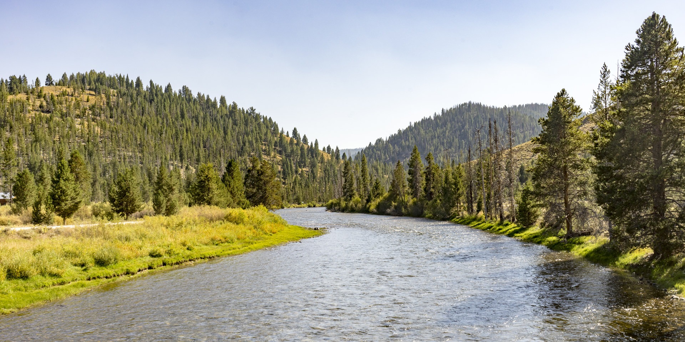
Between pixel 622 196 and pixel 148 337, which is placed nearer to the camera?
pixel 148 337

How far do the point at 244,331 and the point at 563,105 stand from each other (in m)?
33.7

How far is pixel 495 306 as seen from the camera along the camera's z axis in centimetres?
1739

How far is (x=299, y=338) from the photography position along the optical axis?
14.0 meters

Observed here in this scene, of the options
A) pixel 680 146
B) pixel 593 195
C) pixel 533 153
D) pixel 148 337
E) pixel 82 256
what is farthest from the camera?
pixel 533 153

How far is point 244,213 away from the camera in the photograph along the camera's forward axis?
48.7 m

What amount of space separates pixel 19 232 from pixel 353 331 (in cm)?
3650

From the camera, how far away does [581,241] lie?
3303cm

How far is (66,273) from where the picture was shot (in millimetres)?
22719

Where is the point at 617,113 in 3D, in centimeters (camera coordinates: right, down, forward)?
(1802, -378, 2484)

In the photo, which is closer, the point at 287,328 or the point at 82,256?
the point at 287,328

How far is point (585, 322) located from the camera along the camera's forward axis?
581 inches

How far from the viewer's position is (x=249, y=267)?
28.4 metres

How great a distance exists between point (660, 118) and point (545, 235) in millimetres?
20421

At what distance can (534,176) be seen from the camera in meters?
36.5

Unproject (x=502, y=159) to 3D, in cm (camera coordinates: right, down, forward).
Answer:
(2606, -183, 6172)

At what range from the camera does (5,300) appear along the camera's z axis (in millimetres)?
18016

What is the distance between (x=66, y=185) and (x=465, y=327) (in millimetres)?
49542

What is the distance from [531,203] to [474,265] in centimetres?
2294

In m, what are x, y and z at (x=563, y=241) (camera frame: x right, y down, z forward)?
(20.27, 6.49, 34.75)

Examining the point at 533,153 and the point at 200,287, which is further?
the point at 533,153

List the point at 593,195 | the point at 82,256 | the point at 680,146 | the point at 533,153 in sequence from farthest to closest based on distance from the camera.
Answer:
the point at 533,153, the point at 593,195, the point at 82,256, the point at 680,146

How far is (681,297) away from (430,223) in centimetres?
5062
